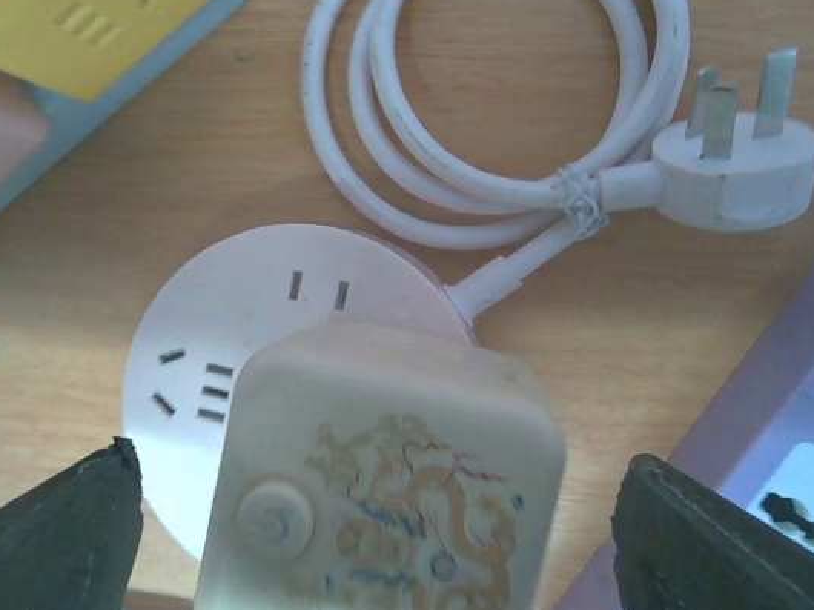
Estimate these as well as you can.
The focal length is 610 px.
(1) To nest the purple power strip onto the white adapter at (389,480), which horizontal direction must the purple power strip move as the camera sees it: right or left?
Solution: left
(2) Which direction, left or right, do you sweep the purple power strip to get it farther from the gripper, as the camera sees it?
Solution: right
